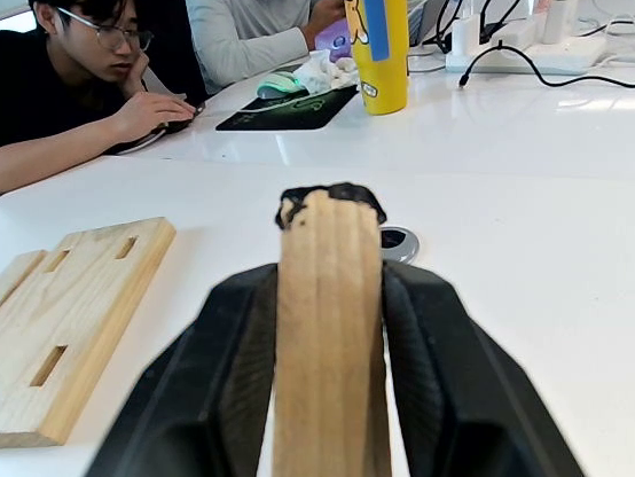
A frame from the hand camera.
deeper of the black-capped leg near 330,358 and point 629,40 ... point 629,40
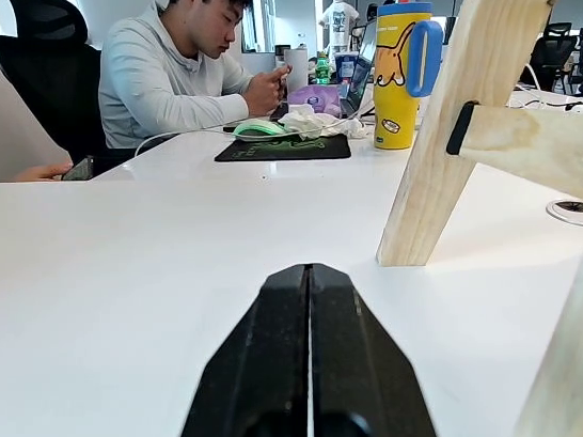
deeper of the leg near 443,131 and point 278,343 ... leg near 443,131
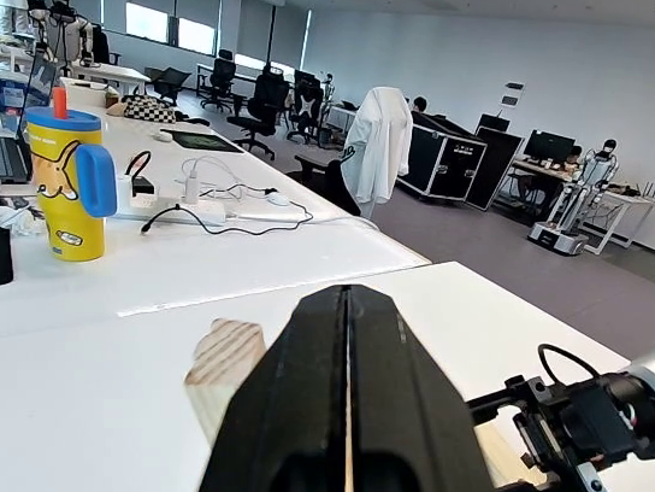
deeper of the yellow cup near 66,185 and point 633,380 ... yellow cup near 66,185
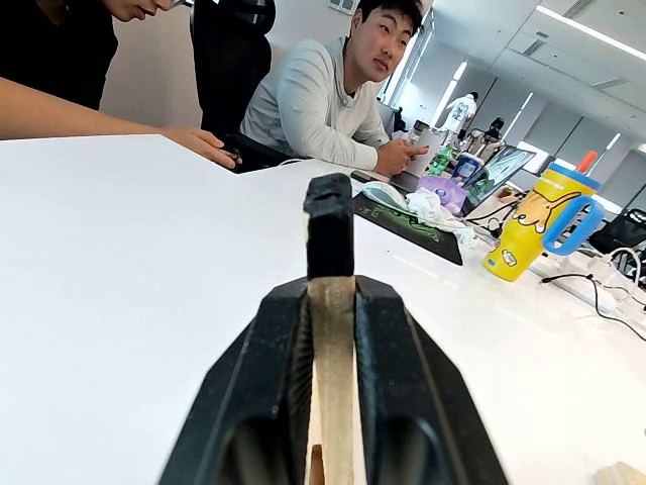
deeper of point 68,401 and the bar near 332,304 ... point 68,401
